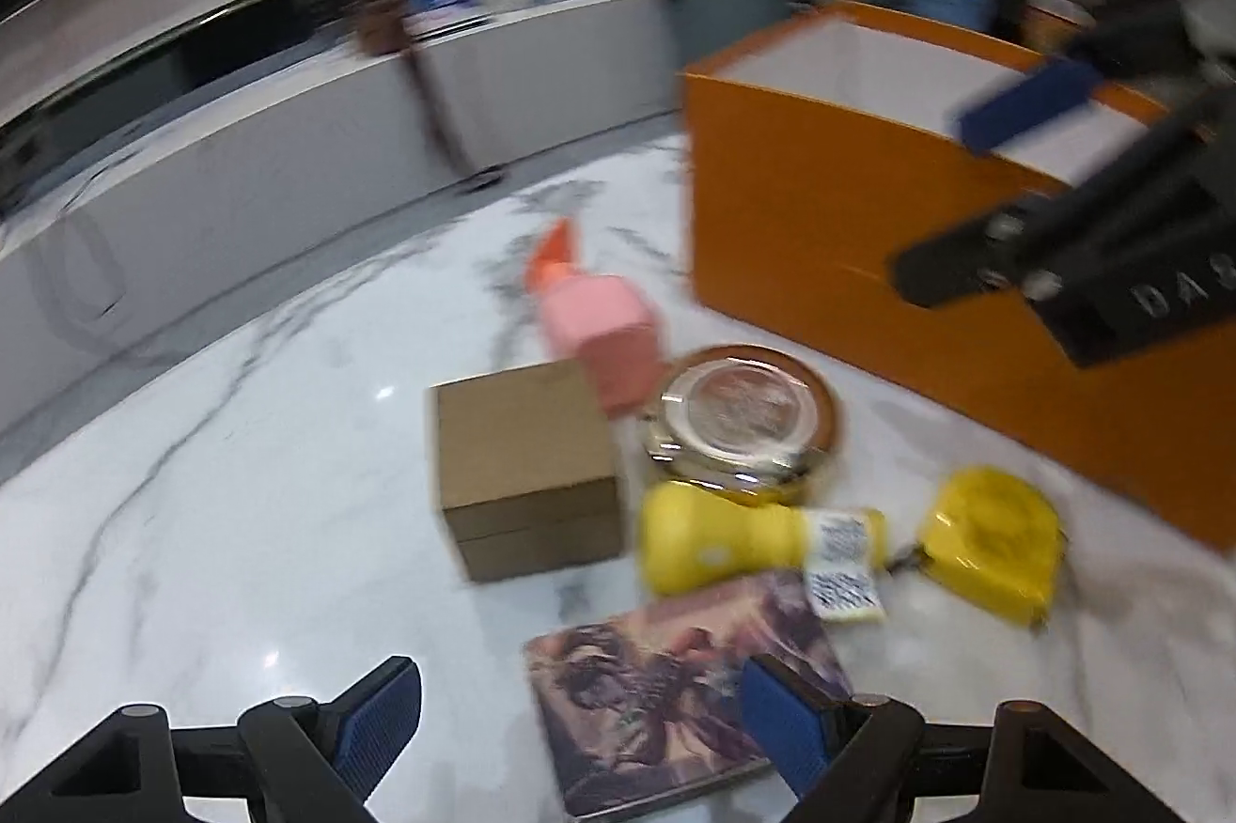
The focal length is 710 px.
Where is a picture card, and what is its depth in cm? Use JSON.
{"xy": [653, 702], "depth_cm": 18.7}
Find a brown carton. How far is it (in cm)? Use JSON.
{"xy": [526, 481], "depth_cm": 21.2}
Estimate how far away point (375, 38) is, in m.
1.024
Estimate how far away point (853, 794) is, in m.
0.074
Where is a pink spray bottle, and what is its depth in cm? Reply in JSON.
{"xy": [602, 335], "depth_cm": 25.3}
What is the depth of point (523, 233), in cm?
38.4
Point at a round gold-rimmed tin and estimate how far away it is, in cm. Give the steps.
Location: (743, 420)
Edge pixels: (658, 397), (833, 443)
Apparent span = √((833 - 658)² + (443 - 397)²) = 181 px
True span ≈ 6.4 cm
Depth = focal length · true span / apparent span = 710 · 6.4 / 181 = 25.1 cm
